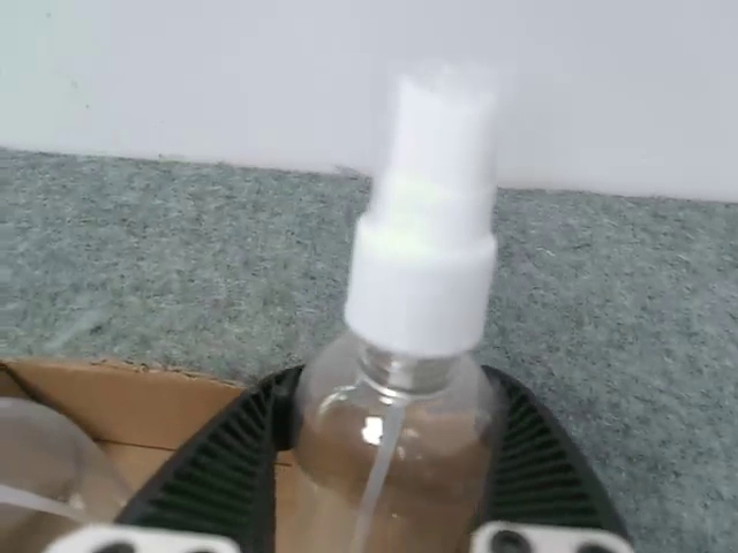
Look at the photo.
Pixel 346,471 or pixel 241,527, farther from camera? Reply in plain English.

Pixel 346,471 is deeper.

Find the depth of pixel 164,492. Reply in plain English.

It's 84 mm away.

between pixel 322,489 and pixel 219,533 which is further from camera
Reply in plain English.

Pixel 322,489, it's more distant.

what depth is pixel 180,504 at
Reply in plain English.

Depth: 83 mm.

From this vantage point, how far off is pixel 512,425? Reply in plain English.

104 mm from the camera.

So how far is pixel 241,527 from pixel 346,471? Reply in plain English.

roughly 27 mm

